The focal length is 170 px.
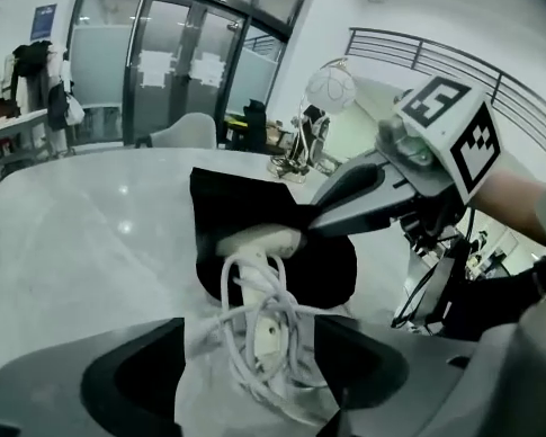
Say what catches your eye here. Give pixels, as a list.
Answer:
- coiled white cord (265, 337)
- hair dryer (259, 243)
- black cloth bag (276, 202)

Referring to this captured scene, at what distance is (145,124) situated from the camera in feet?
6.950

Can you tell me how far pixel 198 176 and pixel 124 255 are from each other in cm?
24.0

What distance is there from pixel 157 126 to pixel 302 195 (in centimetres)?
300.3

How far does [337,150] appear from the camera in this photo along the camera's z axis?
4.917 meters

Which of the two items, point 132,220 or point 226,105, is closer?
point 132,220

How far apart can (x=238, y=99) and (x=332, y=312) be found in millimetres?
3586

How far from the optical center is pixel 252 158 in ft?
2.059

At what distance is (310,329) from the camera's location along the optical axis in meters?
0.173

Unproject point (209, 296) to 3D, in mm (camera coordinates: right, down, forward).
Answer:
(-67, 84, 163)

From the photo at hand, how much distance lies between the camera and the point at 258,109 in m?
2.457

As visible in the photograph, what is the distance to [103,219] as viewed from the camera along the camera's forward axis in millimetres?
178

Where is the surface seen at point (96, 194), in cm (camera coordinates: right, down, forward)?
(-30.5, -5.2, 20.8)

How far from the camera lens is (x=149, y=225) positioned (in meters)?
0.205

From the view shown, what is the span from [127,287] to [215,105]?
3362mm

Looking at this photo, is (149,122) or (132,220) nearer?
(132,220)

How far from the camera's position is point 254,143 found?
2.546 metres

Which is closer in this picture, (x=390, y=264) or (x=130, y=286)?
(x=130, y=286)
